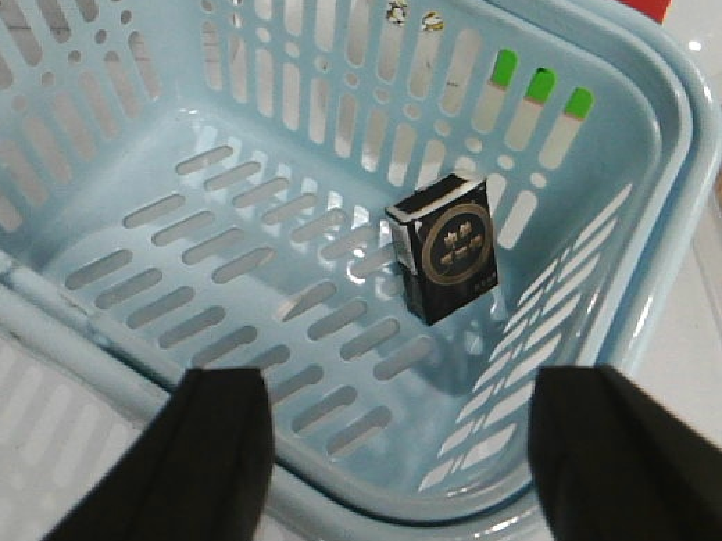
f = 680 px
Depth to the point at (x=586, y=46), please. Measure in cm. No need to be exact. That's 28 centimetres.
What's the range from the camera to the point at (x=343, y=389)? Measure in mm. The depth is 378 millimetres.
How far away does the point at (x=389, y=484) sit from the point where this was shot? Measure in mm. It's roughly 358 millimetres from the lens.
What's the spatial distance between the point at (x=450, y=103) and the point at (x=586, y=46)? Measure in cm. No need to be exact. roughly 8 centimetres
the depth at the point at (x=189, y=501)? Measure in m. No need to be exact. Approximately 0.08 metres.
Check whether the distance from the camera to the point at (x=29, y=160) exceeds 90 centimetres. nope
